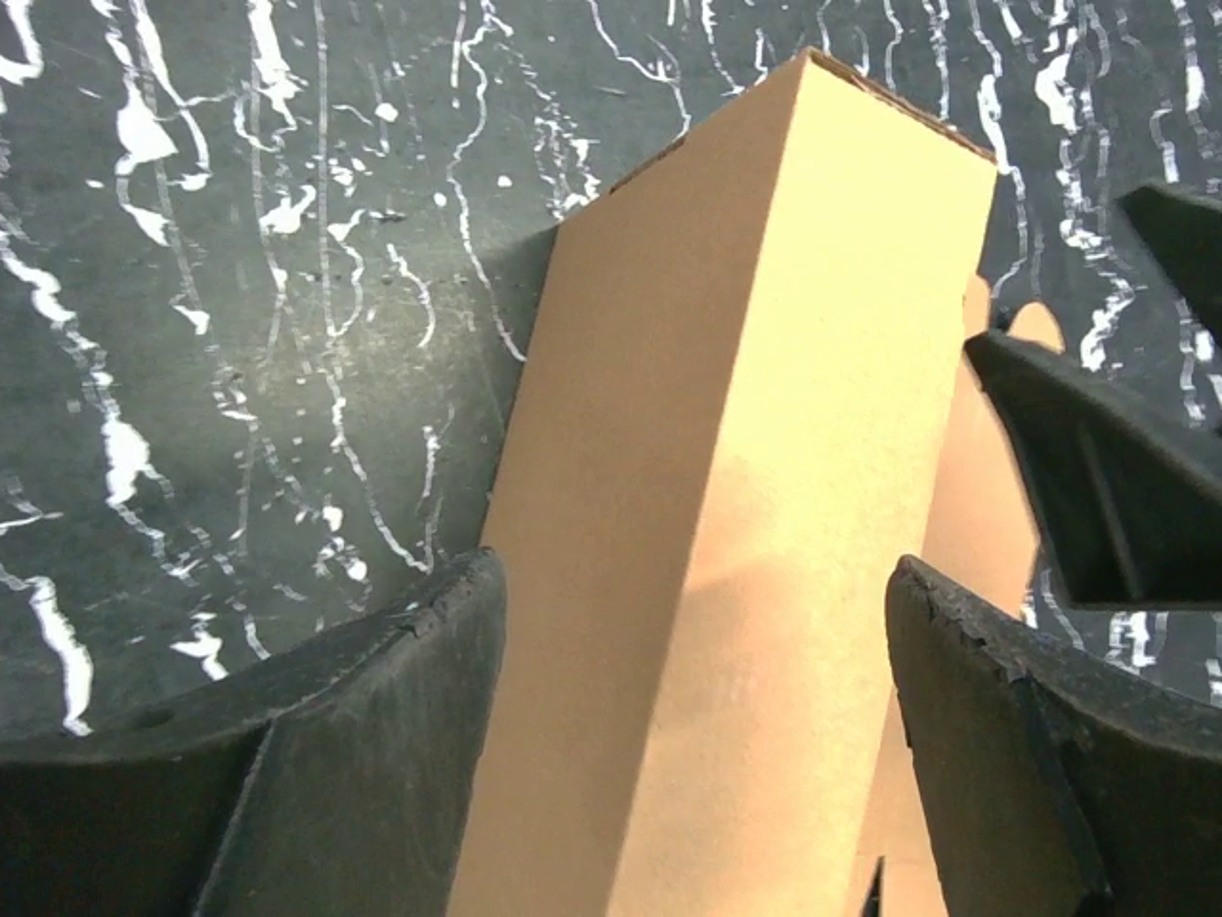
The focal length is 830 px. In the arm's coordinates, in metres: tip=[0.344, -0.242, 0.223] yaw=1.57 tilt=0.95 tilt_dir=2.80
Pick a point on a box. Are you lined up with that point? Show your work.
Box: pixel (713, 495)
Going straight down, the gripper lands at: (511, 515)
Gap right in the picture ≈ 0.013 m
Gap up in the picture ≈ 0.011 m
Picture right, in the arm's axes = (cos(yaw), sin(yaw)) = (cos(1.57), sin(1.57)) = (0.001, 1.000)
Picture up, in the arm's axes = (-sin(yaw), cos(yaw)) = (-1.000, 0.001)
Move = gap right * picture right + gap up * picture up = 0.013 * (0.001, 1.000) + 0.011 * (-1.000, 0.001) = (-0.011, 0.013) m
Goal = tip + move = (0.344, -0.242) + (-0.011, 0.013) = (0.333, -0.229) m
Distance to move = sqrt((-0.011)^2 + 0.013^2) = 0.017 m
Lined up (within 0.02 m)? 0.017 < 0.02, so yes
